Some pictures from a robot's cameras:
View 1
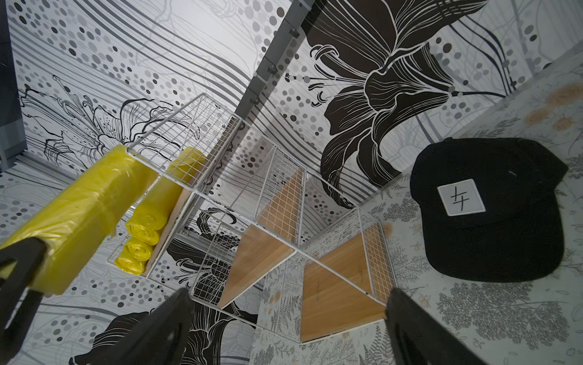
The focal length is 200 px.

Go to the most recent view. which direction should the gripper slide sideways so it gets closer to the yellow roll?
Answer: Left
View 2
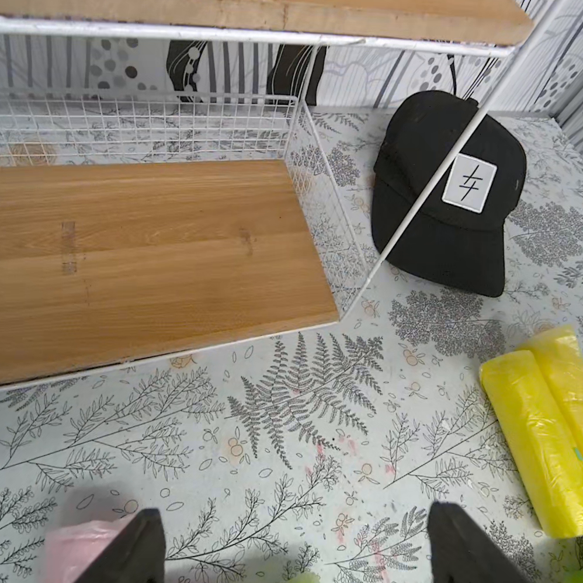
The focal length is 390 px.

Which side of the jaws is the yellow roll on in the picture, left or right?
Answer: Right
